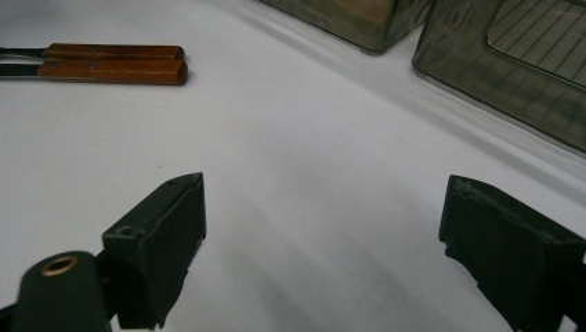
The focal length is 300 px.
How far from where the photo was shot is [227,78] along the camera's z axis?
19.7cm

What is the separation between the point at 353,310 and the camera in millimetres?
111

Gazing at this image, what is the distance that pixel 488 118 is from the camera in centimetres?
16.5

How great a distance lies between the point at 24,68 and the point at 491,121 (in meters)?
0.295

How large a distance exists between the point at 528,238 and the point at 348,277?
0.068m

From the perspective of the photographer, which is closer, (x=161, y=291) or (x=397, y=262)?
(x=161, y=291)

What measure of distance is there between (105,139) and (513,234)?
0.188 m

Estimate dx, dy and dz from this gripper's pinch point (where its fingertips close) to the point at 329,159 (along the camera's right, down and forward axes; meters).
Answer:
(0.010, -0.010, 0.041)

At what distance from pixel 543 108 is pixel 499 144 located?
2.7 cm

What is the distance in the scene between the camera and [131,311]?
0.063 m

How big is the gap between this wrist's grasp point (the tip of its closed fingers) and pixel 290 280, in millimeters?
40

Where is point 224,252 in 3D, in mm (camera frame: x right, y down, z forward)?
(-29, 36, 126)

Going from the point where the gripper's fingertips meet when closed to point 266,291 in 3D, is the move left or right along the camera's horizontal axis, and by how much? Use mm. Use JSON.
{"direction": "left", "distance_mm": 19}

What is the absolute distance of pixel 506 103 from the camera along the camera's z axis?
0.530 feet

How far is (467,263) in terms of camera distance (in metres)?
0.082

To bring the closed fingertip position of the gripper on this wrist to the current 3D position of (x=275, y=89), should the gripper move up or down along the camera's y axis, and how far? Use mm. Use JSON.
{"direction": "up", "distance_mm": 55}

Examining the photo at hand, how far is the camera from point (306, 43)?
0.713 feet

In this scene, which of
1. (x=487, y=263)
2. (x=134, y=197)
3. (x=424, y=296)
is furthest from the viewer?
(x=134, y=197)

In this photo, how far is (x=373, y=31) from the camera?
0.195 m

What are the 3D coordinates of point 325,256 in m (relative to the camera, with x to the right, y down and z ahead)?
(0.013, 0.037, 0.123)

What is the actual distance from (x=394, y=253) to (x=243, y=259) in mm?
62

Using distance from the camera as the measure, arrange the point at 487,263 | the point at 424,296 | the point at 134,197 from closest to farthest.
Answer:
the point at 487,263
the point at 424,296
the point at 134,197

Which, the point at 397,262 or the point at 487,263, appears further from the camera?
the point at 397,262

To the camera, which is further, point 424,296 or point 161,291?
point 424,296

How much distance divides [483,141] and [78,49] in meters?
0.260

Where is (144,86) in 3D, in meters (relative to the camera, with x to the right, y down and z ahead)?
(-0.097, -0.052, 0.196)

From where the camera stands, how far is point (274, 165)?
152 millimetres
